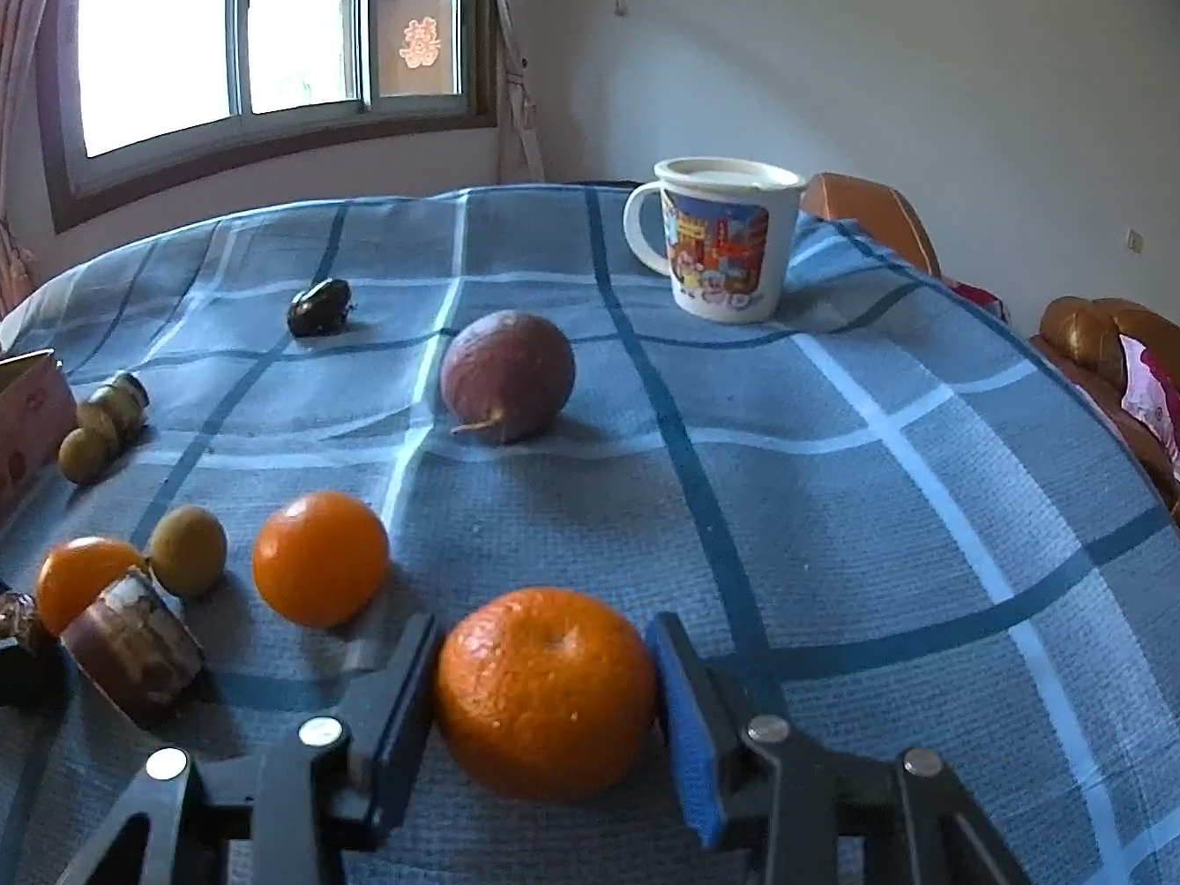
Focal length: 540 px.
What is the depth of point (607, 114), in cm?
205.7
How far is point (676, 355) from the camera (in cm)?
27.3
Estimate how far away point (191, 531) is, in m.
0.141
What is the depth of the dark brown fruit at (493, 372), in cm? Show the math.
Actual span: about 4.8 cm
Edges: (445, 359), (570, 394)
Span in pixels = sqrt((570 - 445)^2 + (394 - 359)^2) = 130 px
Distance from the camera = focal length * actual span / span in pixels = 540 * 4.8 / 130 = 19.9 cm
